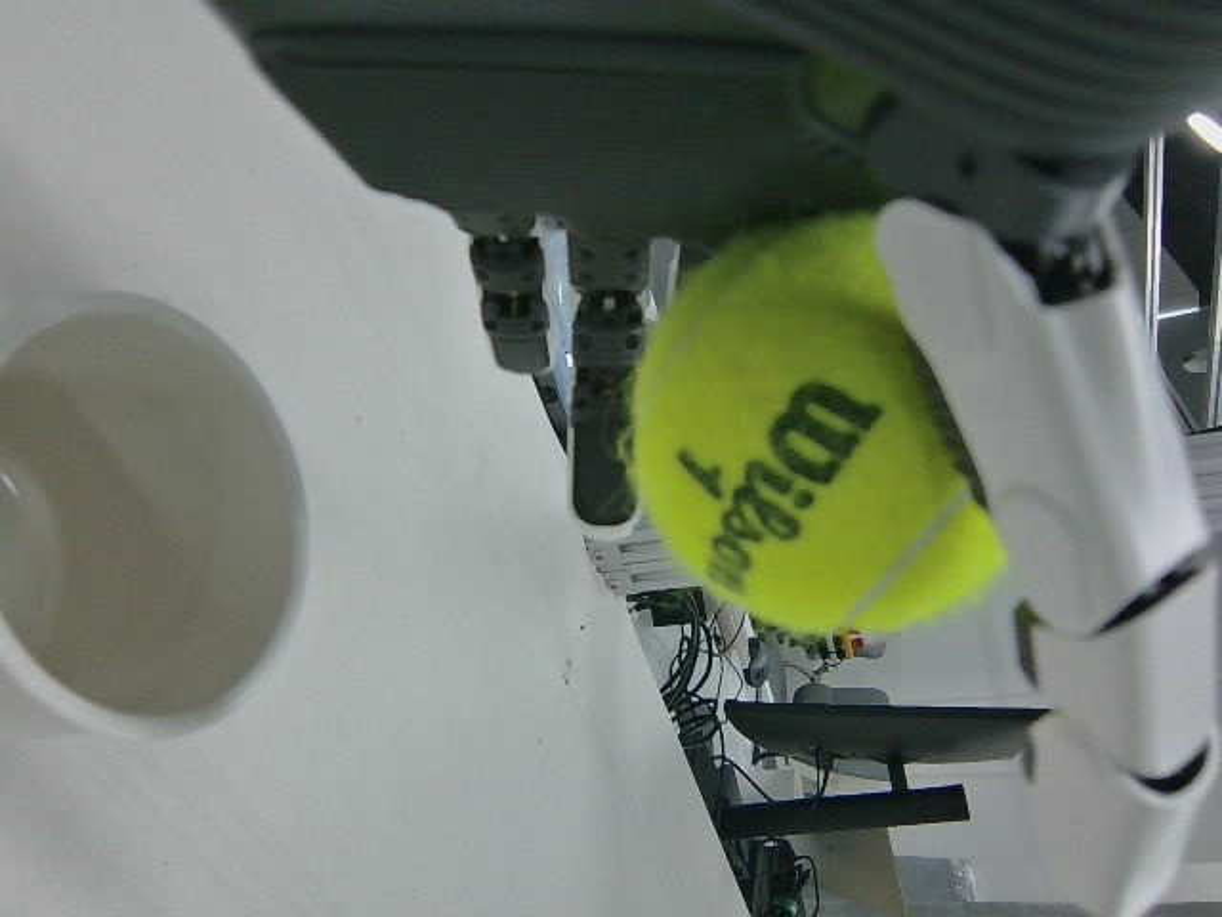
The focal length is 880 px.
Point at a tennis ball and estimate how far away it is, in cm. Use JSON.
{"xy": [812, 430], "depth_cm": 10.1}
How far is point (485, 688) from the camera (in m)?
0.507
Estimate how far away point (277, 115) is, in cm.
39.8
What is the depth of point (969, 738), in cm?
106.3
